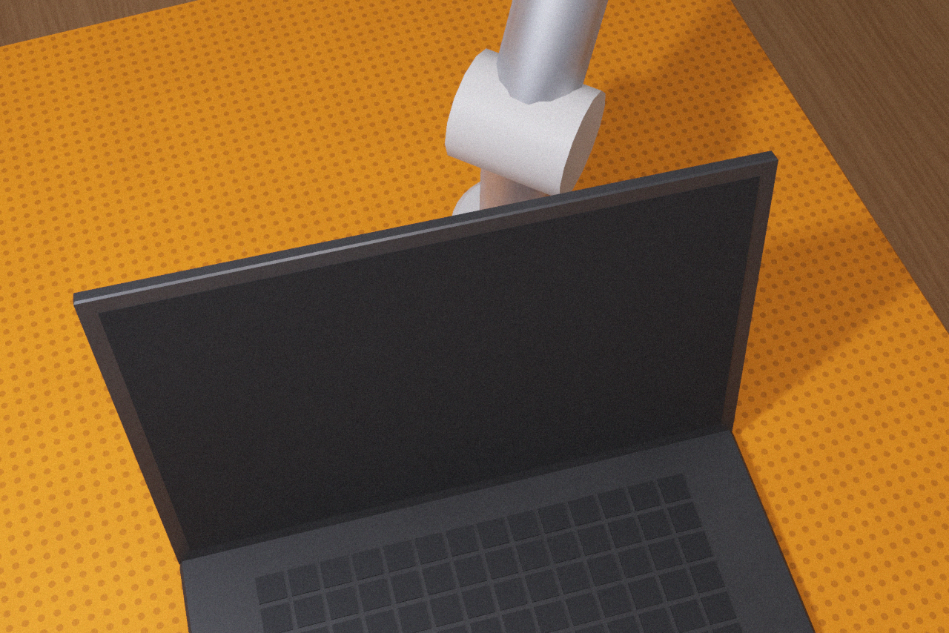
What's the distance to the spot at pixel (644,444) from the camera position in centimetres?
71.7 cm
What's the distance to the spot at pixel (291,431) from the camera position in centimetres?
62.6 cm
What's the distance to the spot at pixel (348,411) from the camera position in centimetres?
62.7 cm
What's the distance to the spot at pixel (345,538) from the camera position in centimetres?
68.9 cm
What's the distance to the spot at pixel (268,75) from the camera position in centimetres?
89.1 cm
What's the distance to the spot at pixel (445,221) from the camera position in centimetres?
55.9 cm
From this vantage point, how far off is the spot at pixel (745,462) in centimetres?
73.2 cm
